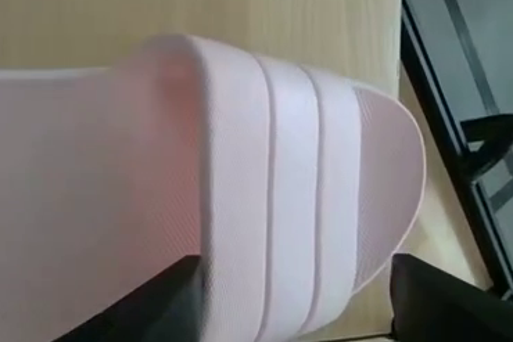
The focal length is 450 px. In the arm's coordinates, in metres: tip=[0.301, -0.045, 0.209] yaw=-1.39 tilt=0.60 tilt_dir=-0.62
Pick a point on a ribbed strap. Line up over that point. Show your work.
Ribbed strap: at (225, 265)
Going straight down, the gripper lands at: (280, 268)
Offset right in the picture: about -0.018 m
Offset up in the picture: about 0.002 m
Picture right, in the arm's axes = (cos(yaw), sin(yaw)) = (cos(-1.39), sin(-1.39)) = (0.180, -0.984)
Picture up, in the arm's axes = (-sin(yaw), cos(yaw)) = (0.984, 0.180)
Move = offset right * picture right + offset up * picture up = -0.018 * (0.180, -0.984) + 0.002 * (0.984, 0.180) = (-0.001, 0.018) m
Goal = tip + move = (0.301, -0.045) + (-0.001, 0.018) = (0.300, -0.027) m
Length of the move = sqrt((-0.001)^2 + 0.018^2) = 0.018 m
Lined up before the move (within 0.02 m)? 0.018 < 0.02, so yes
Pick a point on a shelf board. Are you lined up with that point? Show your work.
Shelf board: at (86, 2)
Going straight down, the gripper lands at: (280, 268)
Offset right in the picture: about -0.045 m
Offset up in the picture: about 0.091 m
Picture right, in the arm's axes = (cos(yaw), sin(yaw)) = (cos(-1.39), sin(-1.39)) = (0.180, -0.984)
Picture up, in the arm's axes = (-sin(yaw), cos(yaw)) = (0.984, 0.180)
Move = offset right * picture right + offset up * picture up = -0.045 * (0.180, -0.984) + 0.091 * (0.984, 0.180) = (0.081, 0.061) m
Goal = tip + move = (0.301, -0.045) + (0.081, 0.061) = (0.382, 0.016) m
Length of the move = sqrt(0.081^2 + 0.061^2) = 0.101 m
Lined up (within 0.02 m)? 0.101 >= 0.02, so no
